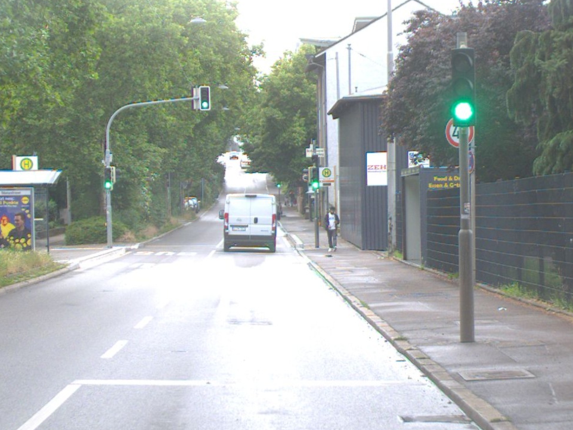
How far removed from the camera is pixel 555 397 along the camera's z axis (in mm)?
16044

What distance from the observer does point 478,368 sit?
19.0 m

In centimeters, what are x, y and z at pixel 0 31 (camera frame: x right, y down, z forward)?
(-532, -338, 3800)

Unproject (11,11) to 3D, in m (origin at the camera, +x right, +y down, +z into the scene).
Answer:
(-5.28, -3.88, 39.21)

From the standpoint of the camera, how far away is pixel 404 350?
907 inches

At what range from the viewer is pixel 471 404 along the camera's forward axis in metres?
16.6

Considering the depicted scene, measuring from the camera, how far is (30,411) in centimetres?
1568

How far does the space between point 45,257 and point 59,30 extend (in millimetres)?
5602

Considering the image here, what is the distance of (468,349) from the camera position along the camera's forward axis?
2175 centimetres

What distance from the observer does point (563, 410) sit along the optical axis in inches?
590

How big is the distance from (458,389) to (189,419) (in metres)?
3.32

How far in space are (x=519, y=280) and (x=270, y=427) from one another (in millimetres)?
20626

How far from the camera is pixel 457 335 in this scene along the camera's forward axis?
2408 cm

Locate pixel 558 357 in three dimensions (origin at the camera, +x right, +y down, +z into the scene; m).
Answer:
(2.68, 1.39, 20.12)

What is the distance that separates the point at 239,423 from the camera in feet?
49.2
